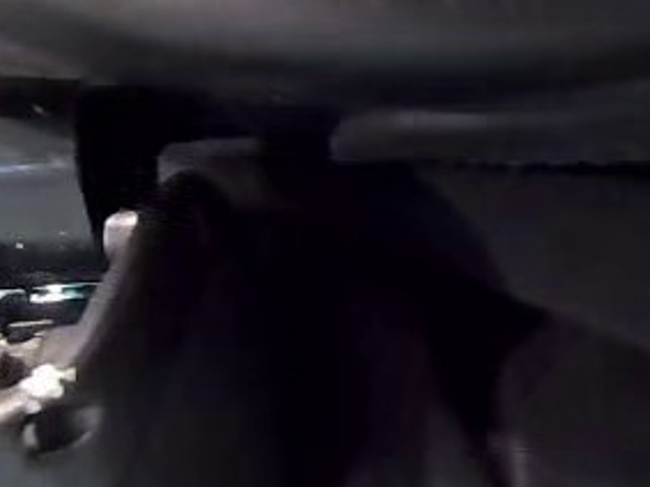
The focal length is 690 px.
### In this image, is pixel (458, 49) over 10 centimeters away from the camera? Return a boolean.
false

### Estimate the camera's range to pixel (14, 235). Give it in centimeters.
6.0 centimeters

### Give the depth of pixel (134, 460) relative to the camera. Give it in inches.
2.0 inches

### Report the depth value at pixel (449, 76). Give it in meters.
0.046 meters

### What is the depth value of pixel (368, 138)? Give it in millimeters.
55 millimeters

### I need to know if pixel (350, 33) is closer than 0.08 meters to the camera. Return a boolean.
true

